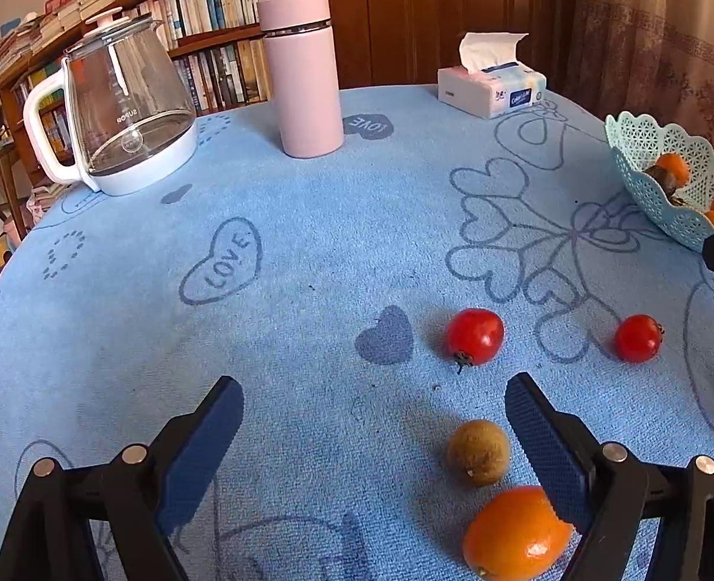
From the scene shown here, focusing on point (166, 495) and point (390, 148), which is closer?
point (166, 495)

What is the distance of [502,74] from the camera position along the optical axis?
14.21 inches

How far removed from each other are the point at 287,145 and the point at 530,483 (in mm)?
339

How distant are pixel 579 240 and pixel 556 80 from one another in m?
1.12

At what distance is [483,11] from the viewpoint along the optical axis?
862mm

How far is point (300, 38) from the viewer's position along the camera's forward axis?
250mm

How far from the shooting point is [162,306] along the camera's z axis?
21.4 centimetres

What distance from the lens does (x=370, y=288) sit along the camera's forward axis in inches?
8.38

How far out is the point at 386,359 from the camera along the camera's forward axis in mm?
179

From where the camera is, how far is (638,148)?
277 mm

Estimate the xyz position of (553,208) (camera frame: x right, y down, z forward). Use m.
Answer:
(0.154, -0.064, 0.251)

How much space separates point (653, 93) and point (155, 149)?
3.333 ft

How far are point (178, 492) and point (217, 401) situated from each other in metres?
0.03

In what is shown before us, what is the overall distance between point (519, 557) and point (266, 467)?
0.361 feet

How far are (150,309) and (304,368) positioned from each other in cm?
11.9

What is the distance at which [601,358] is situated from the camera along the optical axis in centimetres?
16.2

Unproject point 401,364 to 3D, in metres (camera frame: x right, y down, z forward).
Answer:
(0.022, 0.037, 0.176)

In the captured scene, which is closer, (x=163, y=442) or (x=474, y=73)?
(x=163, y=442)

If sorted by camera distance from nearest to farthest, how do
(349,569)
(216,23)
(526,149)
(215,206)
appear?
(349,569) < (215,206) < (526,149) < (216,23)

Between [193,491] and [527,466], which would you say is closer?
[193,491]

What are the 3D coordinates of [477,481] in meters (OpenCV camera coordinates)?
(0.046, 0.075, 0.122)

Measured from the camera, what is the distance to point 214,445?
89 millimetres

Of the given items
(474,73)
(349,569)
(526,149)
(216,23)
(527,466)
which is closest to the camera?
(349,569)
